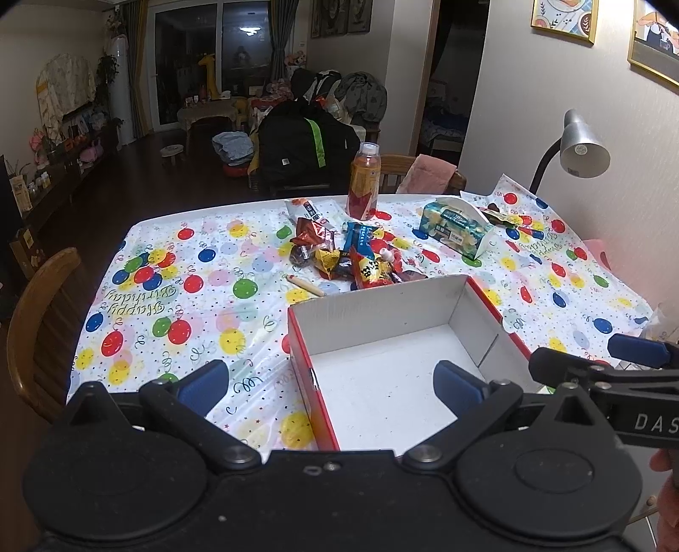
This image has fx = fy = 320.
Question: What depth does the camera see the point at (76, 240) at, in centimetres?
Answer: 178.8 centimetres.

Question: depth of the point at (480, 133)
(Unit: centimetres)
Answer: It's about 119.6 centimetres away.

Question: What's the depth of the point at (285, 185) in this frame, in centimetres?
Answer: I'd say 213.8 centimetres.

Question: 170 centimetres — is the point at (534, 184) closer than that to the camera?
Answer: yes

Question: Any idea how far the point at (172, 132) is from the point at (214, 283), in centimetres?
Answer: I get 455.1 centimetres.

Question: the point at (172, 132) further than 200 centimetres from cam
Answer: yes

